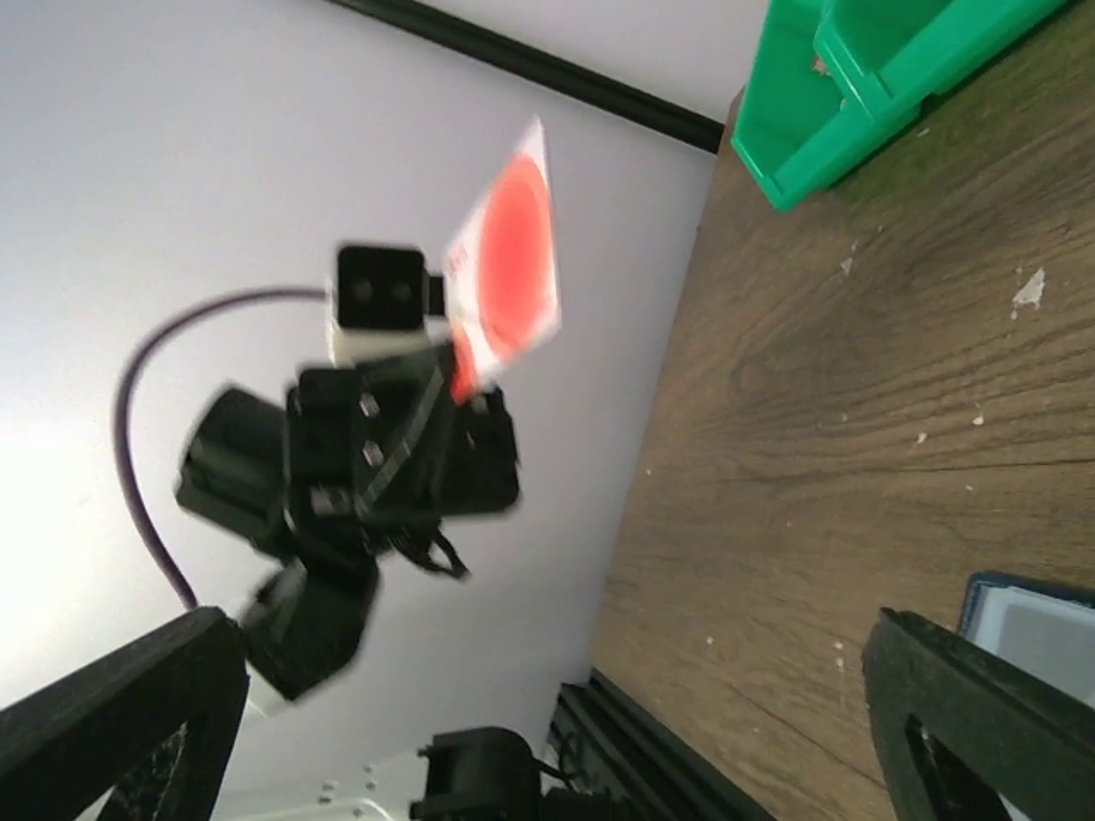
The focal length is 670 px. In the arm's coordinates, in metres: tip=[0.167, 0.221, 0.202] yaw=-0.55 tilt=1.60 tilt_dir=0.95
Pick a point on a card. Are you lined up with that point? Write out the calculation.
Card: at (500, 272)
Where the gripper would land, going straight down: right of the image
Gap right in the image ≈ 0.029 m (measured parallel to the ground, though from here the point appears left of the landing spot)
Gap up in the image ≈ 0.113 m
Image right, in the arm's axes = (cos(yaw), sin(yaw)) = (cos(-0.55), sin(-0.55)) = (0.853, -0.523)
Image up, in the arm's axes = (-sin(yaw), cos(yaw)) = (0.523, 0.853)
Move = gap right * image right + gap up * image up = 0.029 * (0.853, -0.523) + 0.113 * (0.523, 0.853) = (0.084, 0.081) m
New position = tip + move = (0.167, 0.221) + (0.084, 0.081) = (0.251, 0.302) m
Length of the move = sqrt(0.084^2 + 0.081^2) = 0.117 m
Lined up (within 0.02 m)? 0.117 >= 0.02, so no
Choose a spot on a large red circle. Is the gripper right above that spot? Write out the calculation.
Large red circle: at (515, 243)
Where the gripper would land, going straight down: right of the image
Gap right in the image ≈ 0.039 m (measured parallel to the ground, though from here the point appears left of the landing spot)
Gap up in the image ≈ 0.106 m
Image right, in the arm's axes = (cos(yaw), sin(yaw)) = (cos(-0.55), sin(-0.55)) = (0.853, -0.523)
Image up, in the arm's axes = (-sin(yaw), cos(yaw)) = (0.523, 0.853)
Move = gap right * image right + gap up * image up = 0.039 * (0.853, -0.523) + 0.106 * (0.523, 0.853) = (0.089, 0.070) m
New position = tip + move = (0.167, 0.221) + (0.089, 0.070) = (0.256, 0.291) m
Length of the move = sqrt(0.089^2 + 0.070^2) = 0.113 m
Lined up (within 0.02 m)? 0.113 >= 0.02, so no
